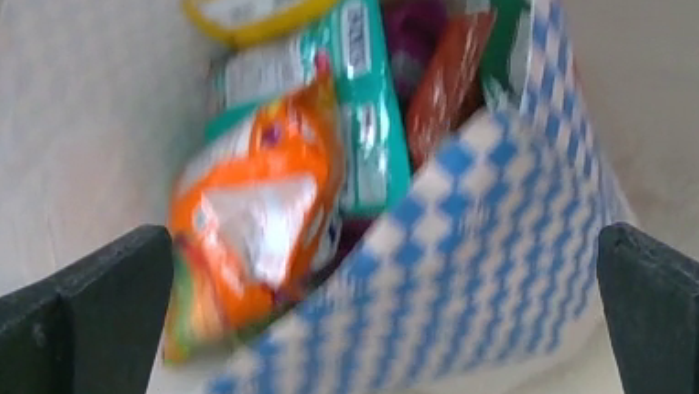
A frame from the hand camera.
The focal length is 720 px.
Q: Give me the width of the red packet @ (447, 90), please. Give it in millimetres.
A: Something like 30 millimeters.
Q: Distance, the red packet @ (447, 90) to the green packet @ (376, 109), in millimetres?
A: Roughly 41 millimeters in a straight line.
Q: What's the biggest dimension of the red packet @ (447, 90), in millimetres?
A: Estimated 93 millimeters.
